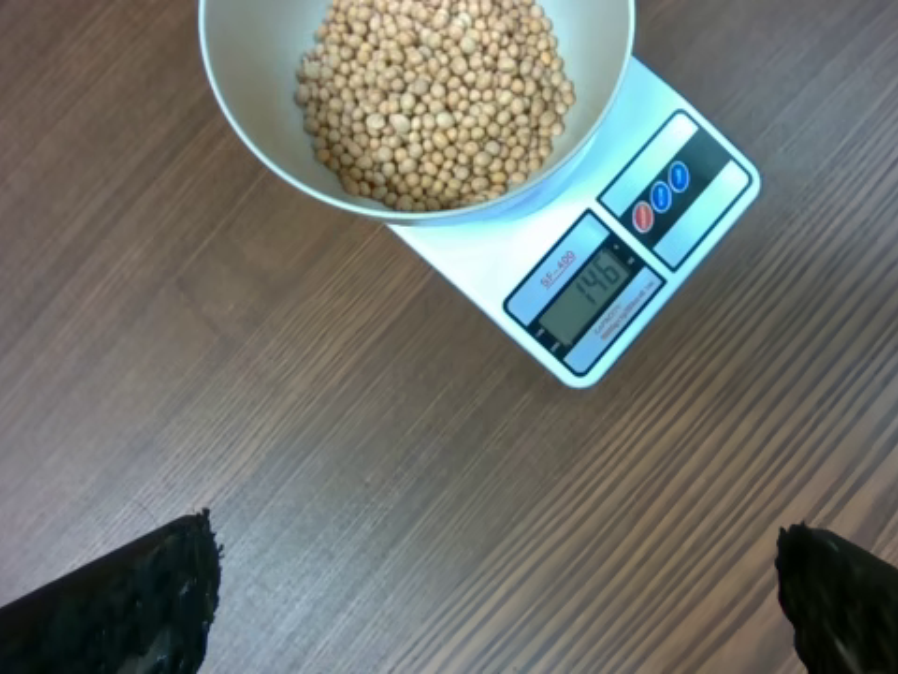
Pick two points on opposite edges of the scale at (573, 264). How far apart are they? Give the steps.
True size ≈ 15.0 cm
Edge pixels: (486, 312), (679, 96)
Size in pixels = √((679 - 486)² + (312 - 96)²) = 290 px
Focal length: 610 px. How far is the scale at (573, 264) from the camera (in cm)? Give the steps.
Depth = focal length × true size / size in pixels = 610 × 15.0 / 290 = 31.6 cm
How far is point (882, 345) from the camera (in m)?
0.322
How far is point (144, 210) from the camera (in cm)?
32.7
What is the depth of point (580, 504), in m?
0.313
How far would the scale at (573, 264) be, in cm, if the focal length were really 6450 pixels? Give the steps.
Depth = focal length × true size / size in pixels = 6450 × 15.0 / 290 = 333.6 cm
